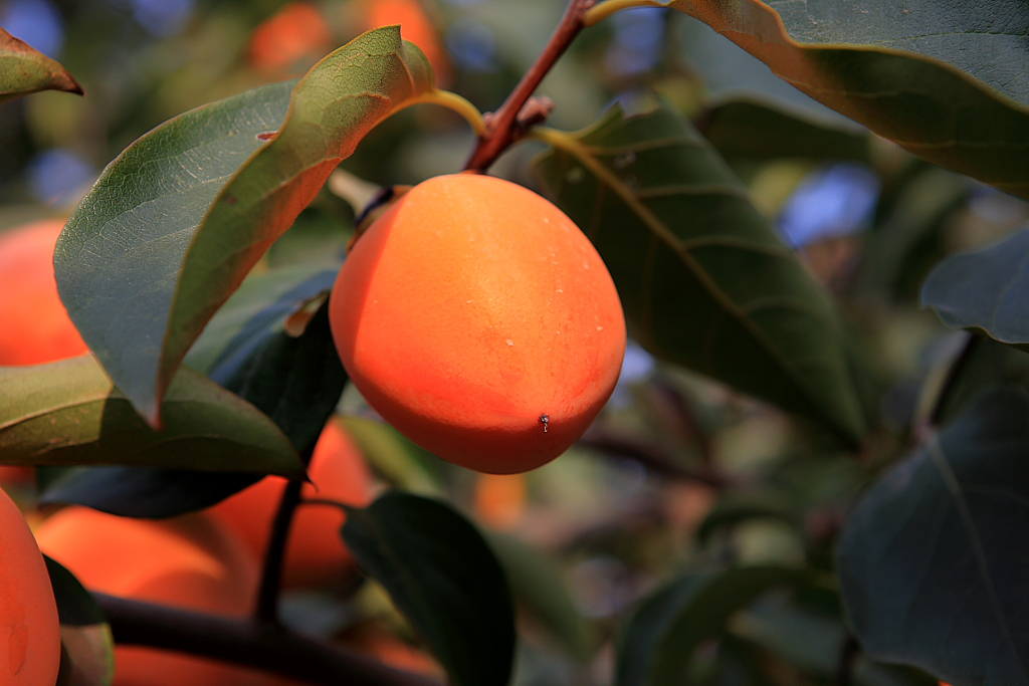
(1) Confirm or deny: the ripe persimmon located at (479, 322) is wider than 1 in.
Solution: yep
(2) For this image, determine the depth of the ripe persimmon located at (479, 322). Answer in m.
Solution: about 0.238 m
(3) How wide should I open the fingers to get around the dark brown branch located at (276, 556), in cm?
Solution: about 0.5 cm
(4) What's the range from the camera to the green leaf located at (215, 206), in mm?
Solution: about 218 mm
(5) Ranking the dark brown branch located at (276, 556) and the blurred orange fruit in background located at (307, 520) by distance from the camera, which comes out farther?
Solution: the blurred orange fruit in background
